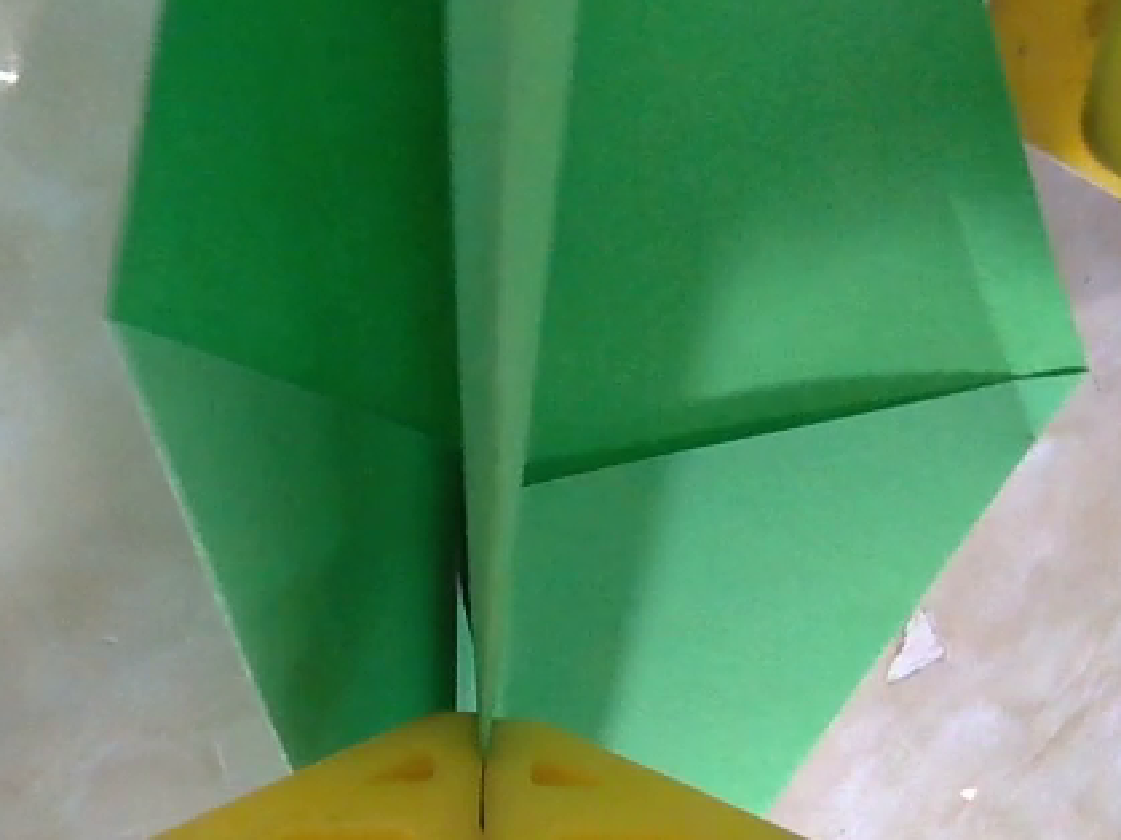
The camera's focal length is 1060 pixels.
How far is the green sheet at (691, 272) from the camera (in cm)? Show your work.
True size ≈ 8.1 cm
Edges: (119, 272), (1052, 272)
Size in pixels = 1052 - 119 = 933 px
Distance = focal length * true size / size in pixels = 1060 * 8.1 / 933 = 9.2 cm
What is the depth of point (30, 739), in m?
0.102
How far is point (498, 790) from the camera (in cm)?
7.6
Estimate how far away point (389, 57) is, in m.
0.085
